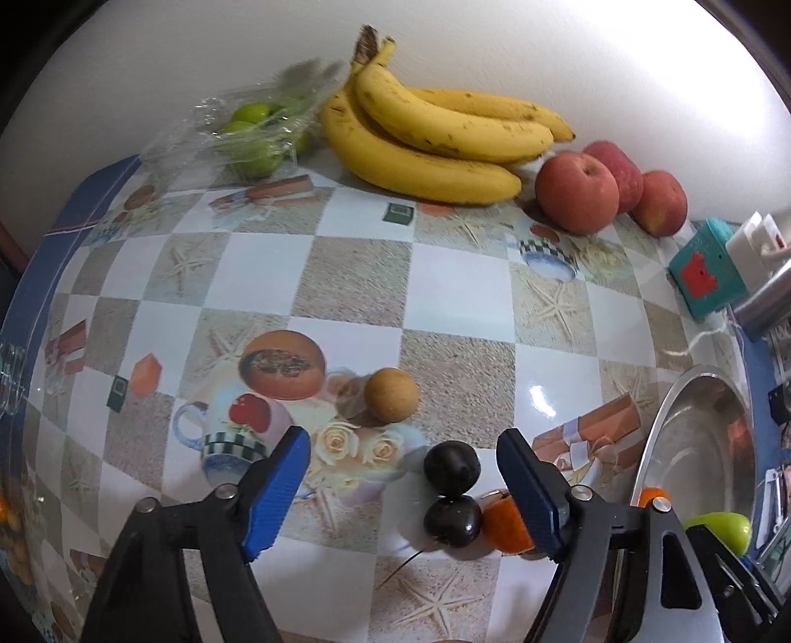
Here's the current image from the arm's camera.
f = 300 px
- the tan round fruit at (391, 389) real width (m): 0.025
